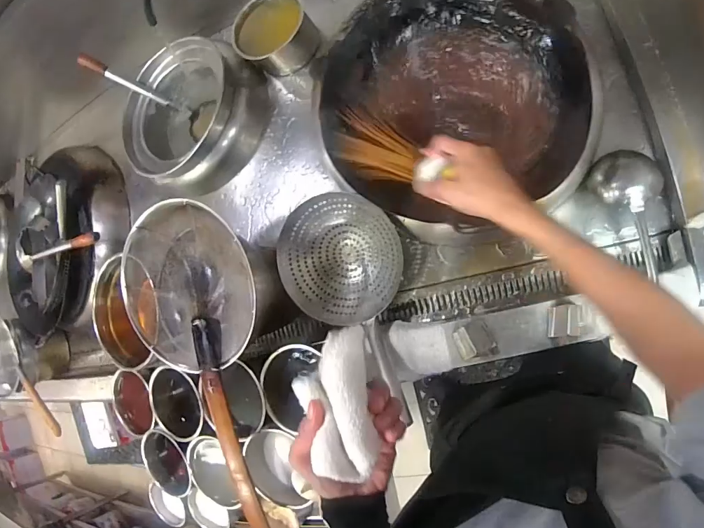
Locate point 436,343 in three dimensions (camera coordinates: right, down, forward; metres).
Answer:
(0.146, 0.140, 0.738)

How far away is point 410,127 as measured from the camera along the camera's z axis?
0.73 m

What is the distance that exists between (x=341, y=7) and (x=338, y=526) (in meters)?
1.04

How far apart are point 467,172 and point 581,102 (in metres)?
0.27

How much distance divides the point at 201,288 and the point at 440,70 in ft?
1.89

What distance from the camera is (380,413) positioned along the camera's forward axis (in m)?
0.36

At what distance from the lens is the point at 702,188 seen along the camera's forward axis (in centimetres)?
56.4

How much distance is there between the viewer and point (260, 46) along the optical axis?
3.000ft

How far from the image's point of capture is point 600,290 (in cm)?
37.9

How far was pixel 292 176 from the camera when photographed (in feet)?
3.00

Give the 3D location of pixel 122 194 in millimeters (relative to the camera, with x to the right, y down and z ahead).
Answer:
(-663, -186, 1090)

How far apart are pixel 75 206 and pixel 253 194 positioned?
532mm

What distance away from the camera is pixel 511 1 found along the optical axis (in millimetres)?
604

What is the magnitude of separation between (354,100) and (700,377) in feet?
2.21

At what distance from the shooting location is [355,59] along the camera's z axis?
0.72 meters

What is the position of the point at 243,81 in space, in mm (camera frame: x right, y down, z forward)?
(-253, -389, 864)

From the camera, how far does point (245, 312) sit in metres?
0.69

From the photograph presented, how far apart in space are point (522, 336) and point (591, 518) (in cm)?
50.2
